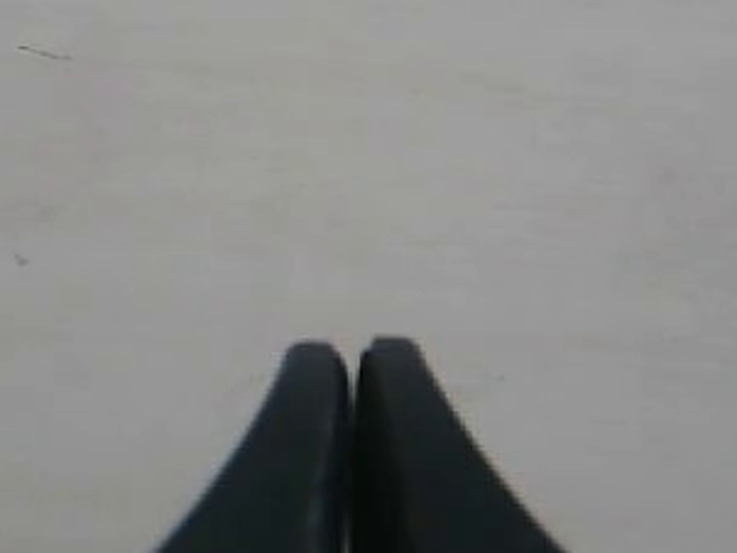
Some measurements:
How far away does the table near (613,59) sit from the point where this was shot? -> about 48.7 cm
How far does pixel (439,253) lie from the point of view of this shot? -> about 39.2 cm
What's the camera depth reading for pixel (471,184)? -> about 42.0 cm
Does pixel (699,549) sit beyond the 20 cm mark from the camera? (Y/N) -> Y
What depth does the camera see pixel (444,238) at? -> about 39.7 cm
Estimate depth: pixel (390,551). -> about 8.9 cm
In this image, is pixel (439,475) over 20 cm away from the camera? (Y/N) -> N
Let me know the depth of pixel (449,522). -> about 8.6 cm
